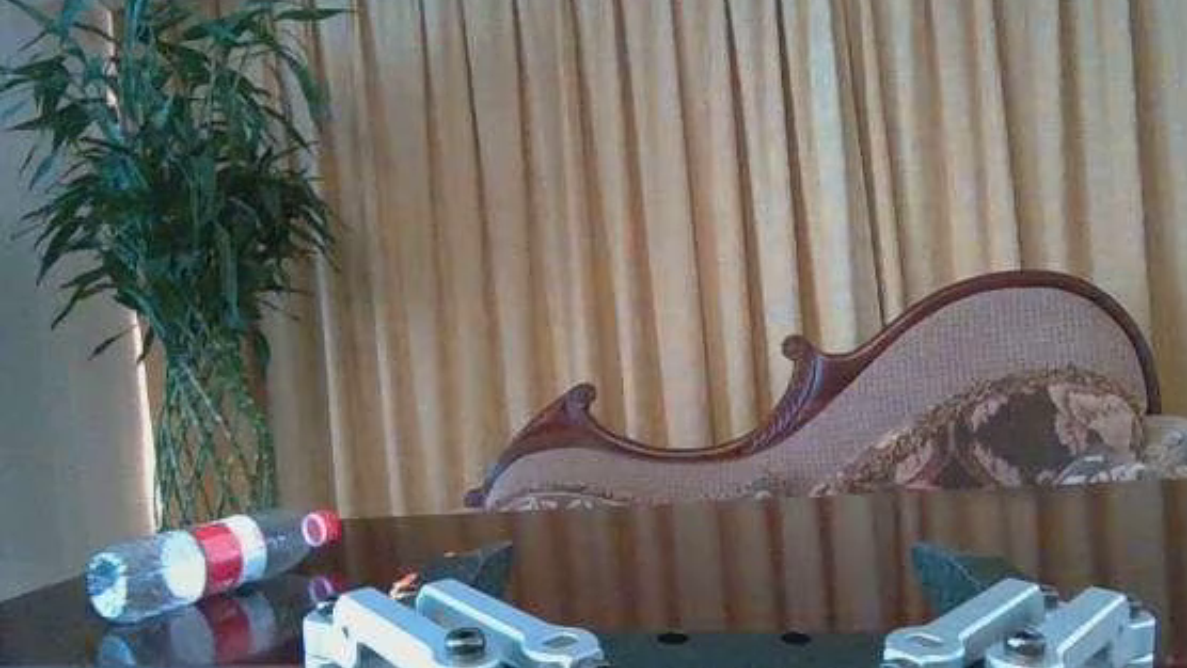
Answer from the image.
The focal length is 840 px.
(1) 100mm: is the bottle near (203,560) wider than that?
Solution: No.
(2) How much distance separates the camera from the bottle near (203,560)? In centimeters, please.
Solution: 67.5cm.
